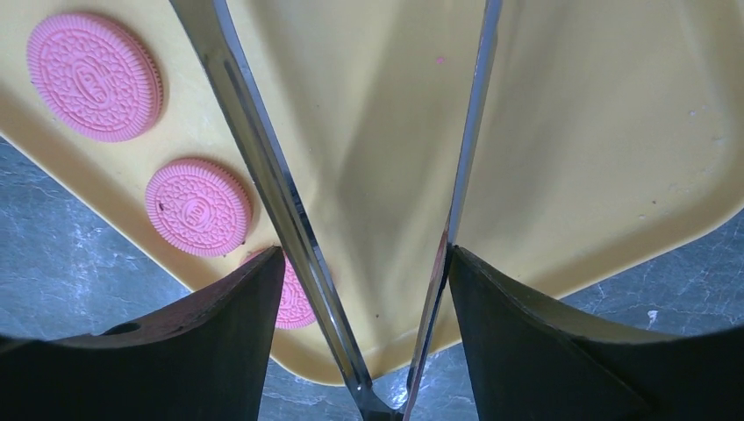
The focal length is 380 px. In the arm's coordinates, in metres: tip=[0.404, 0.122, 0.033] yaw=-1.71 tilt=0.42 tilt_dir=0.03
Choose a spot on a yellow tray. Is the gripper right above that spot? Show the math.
Yellow tray: pixel (605, 181)
Where the gripper would land: (368, 234)
Gap right in the picture ≈ 0.091 m
Gap up in the picture ≈ 0.028 m
Picture right, in the arm's axes = (cos(yaw), sin(yaw)) = (cos(-1.71), sin(-1.71)) = (-0.139, -0.990)
Picture up, in the arm's axes = (-sin(yaw), cos(yaw)) = (0.990, -0.139)
Move = gap right × picture right + gap up × picture up = 0.091 × (-0.139, -0.990) + 0.028 × (0.990, -0.139) = (0.015, -0.094) m
New position = tip + move = (0.404, 0.122) + (0.015, -0.094) = (0.419, 0.028) m
Length of the move = √(0.015² + (-0.094)²) = 0.095 m
Lined up (within 0.02 m)? 0.095 ≥ 0.02, so no
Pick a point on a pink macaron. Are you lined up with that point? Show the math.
Pink macaron: pixel (91, 67)
Where the gripper would land: (368, 234)
Gap right in the picture ≈ -0.098 m
Gap up in the picture ≈ 0.069 m
Picture right, in the arm's axes = (cos(yaw), sin(yaw)) = (cos(-1.71), sin(-1.71)) = (-0.139, -0.990)
Picture up, in the arm's axes = (-sin(yaw), cos(yaw)) = (0.990, -0.139)
Move = gap right × picture right + gap up × picture up = -0.098 × (-0.139, -0.990) + 0.069 × (0.990, -0.139) = (0.082, 0.087) m
New position = tip + move = (0.404, 0.122) + (0.082, 0.087) = (0.486, 0.209) m
Length of the move = √(0.082² + 0.087²) = 0.120 m
Lined up (within 0.02 m)? 0.120 ≥ 0.02, so no
